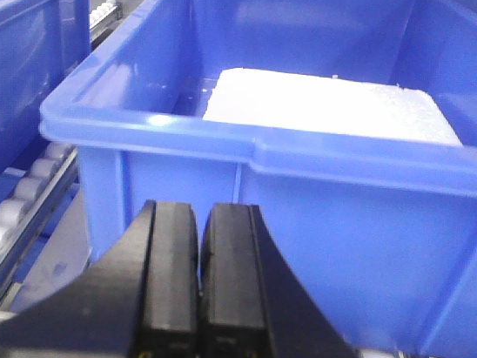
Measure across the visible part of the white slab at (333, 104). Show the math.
Physical size ≈ 23.5 cm
Opposite edges: (211, 92), (444, 116)
Size in pixels = √((444 − 211)² + (116 − 92)²) = 234 px
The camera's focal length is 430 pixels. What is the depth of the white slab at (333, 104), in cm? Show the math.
Depth = focal length × physical size ÷ size in pixels = 430 × 23.5 ÷ 234 = 43.2 cm
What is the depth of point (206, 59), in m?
0.67
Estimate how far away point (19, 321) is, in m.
0.07
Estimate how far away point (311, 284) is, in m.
0.27
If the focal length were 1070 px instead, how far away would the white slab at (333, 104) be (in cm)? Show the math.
Depth = focal length × physical size ÷ size in pixels = 1070 × 23.5 ÷ 234 = 107.5 cm
